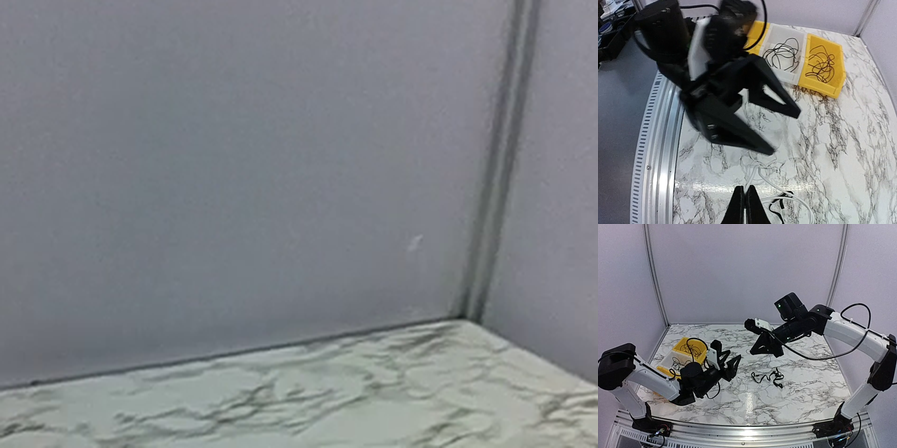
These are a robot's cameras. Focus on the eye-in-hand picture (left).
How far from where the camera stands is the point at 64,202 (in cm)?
57.7

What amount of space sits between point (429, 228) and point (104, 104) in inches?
16.50

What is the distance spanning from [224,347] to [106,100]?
0.277 metres

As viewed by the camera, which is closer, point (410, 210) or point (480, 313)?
point (410, 210)

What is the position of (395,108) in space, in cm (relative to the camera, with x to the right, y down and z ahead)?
(10.3, -12.4, 75.3)

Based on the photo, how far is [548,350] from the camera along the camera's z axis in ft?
2.666

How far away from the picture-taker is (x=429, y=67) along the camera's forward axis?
765 mm

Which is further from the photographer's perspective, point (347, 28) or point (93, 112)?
point (347, 28)

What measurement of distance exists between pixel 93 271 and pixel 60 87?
0.163 meters

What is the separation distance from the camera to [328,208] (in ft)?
2.417

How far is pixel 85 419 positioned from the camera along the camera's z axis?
528 millimetres

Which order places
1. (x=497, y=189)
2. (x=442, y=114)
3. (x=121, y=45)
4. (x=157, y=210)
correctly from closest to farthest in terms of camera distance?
(x=121, y=45), (x=157, y=210), (x=442, y=114), (x=497, y=189)

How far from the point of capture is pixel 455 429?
1.889 feet

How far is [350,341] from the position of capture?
74.5cm

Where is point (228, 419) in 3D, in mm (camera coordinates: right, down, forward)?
(-57, 155, 555)

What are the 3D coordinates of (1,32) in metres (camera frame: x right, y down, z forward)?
(-0.231, -0.151, 0.511)

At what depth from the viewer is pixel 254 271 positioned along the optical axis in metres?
0.706

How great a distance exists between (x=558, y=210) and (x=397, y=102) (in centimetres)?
23.3

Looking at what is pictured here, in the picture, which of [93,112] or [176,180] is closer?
[93,112]

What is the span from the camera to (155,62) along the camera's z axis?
0.591 m

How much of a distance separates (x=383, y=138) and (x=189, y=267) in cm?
25.0

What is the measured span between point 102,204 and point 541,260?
513 mm

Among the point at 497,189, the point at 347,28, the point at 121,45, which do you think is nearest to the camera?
the point at 121,45
